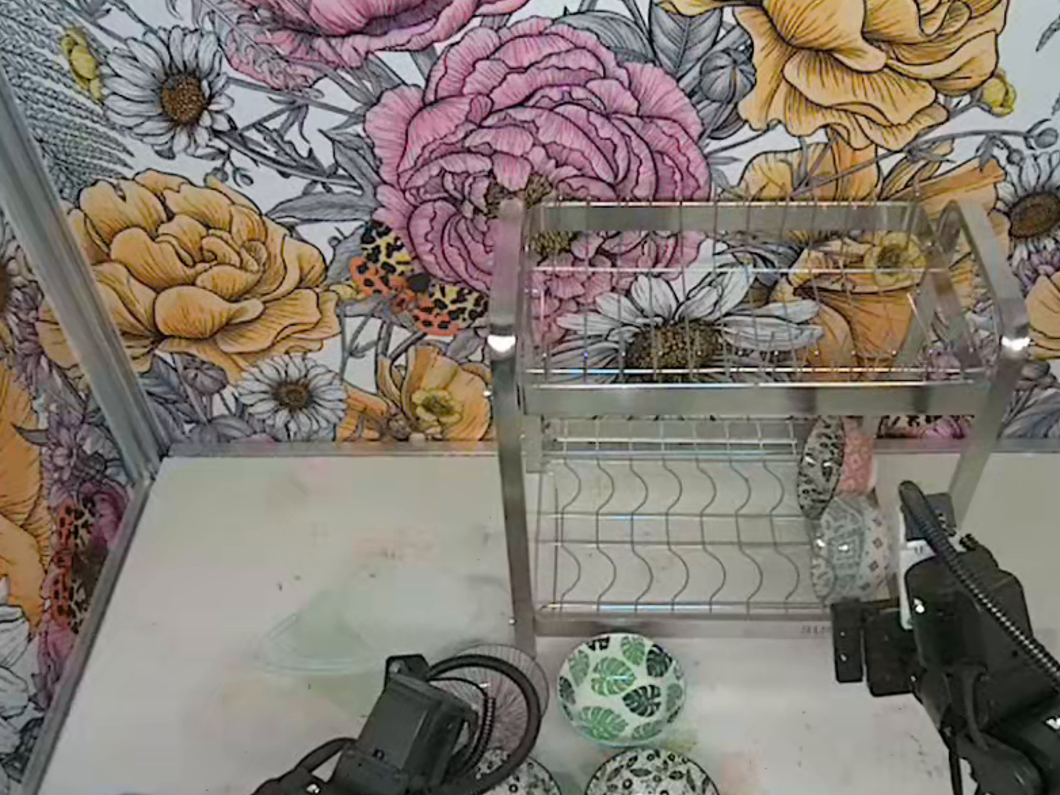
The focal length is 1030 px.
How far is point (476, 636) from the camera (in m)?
1.066
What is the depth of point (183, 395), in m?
1.202
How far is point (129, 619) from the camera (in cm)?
107.3
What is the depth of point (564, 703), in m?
0.953
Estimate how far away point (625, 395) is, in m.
1.162
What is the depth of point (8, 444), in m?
0.978
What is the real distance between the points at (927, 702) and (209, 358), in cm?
87.5
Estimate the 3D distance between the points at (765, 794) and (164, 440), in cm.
82.2
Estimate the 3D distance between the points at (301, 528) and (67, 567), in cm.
24.1
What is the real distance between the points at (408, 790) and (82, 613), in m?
0.628
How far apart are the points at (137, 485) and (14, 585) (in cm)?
28.8
